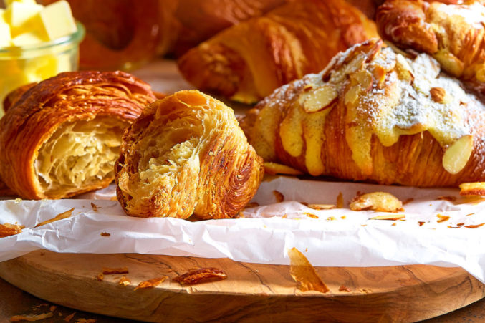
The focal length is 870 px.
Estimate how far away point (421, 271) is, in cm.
34.1
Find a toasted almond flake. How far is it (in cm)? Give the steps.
Position in the image: (376, 202)
Endpoints: (350, 201), (402, 203)
Size in the image = √((402 − 350)² + (203 − 201)²) = 52 px
True size ≈ 2.3 cm
Depth = focal length × true size ÷ size in the image = 870 × 2.3 ÷ 52 = 38.5 cm
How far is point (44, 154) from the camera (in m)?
0.398
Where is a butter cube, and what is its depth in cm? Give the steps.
Position in the image: (26, 39)
Endpoints: (11, 41), (41, 38)
Size in the image = √((41 − 11)² + (41 − 38)²) = 30 px
True size ≈ 1.6 cm
Depth = focal length × true size ÷ size in the image = 870 × 1.6 ÷ 30 = 46.4 cm
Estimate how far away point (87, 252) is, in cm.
35.4
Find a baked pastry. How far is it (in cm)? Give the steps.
Position in the image: (187, 160)
Endpoints: (115, 166), (260, 157)
Size in the image = √((260 − 115)² + (166 − 157)²) = 145 px
True size ≈ 6.1 cm
Depth = focal length × true size ÷ size in the image = 870 × 6.1 ÷ 145 = 36.6 cm
